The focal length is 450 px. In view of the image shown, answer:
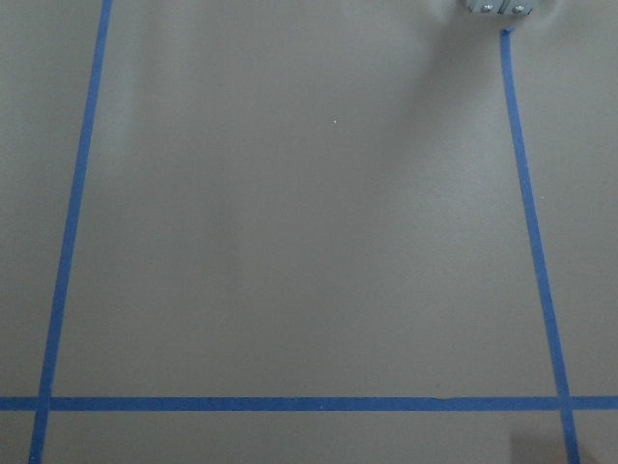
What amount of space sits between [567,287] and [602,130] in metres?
0.16

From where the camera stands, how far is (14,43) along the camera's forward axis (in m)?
0.43

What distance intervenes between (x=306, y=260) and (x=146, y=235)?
13.6 cm

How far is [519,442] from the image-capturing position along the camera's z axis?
33.7cm

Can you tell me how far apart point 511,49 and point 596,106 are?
9.6 cm

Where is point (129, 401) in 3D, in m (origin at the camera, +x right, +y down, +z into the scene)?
(-0.136, 0.127, 0.340)

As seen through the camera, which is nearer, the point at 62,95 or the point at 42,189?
the point at 42,189

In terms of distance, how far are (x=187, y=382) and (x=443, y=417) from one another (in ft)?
0.65

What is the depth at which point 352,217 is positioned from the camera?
0.38 meters

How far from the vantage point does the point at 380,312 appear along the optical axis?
0.36 meters

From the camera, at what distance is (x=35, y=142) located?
0.40 meters

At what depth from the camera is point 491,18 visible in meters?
0.45

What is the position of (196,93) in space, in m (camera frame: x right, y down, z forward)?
(-0.104, -0.130, 0.415)

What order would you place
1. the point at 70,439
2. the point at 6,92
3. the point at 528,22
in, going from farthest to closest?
1. the point at 528,22
2. the point at 6,92
3. the point at 70,439

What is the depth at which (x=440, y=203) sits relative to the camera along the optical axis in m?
0.39

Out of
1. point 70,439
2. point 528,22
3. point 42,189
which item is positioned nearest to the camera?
point 70,439

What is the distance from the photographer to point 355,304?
0.36 meters

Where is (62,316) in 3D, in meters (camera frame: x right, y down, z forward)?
(-0.196, 0.066, 0.356)

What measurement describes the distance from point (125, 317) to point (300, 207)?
168 millimetres

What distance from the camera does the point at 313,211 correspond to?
38.5cm

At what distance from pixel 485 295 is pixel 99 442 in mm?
319

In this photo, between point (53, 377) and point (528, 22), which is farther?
point (528, 22)
